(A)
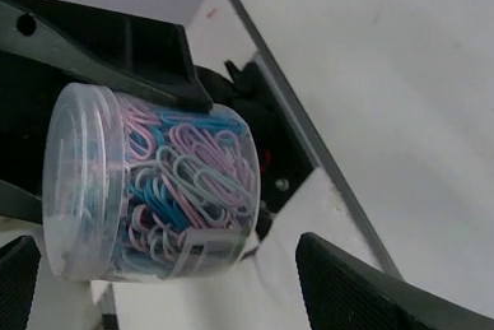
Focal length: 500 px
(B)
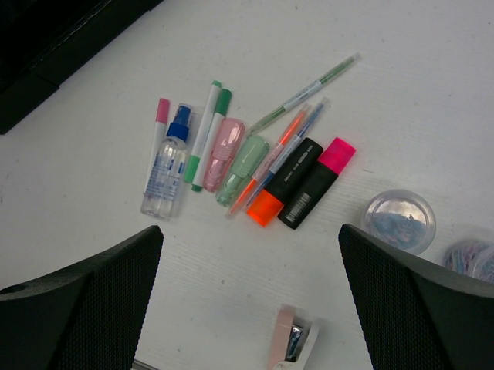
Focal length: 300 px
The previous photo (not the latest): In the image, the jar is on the left.
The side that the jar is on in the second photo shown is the right.
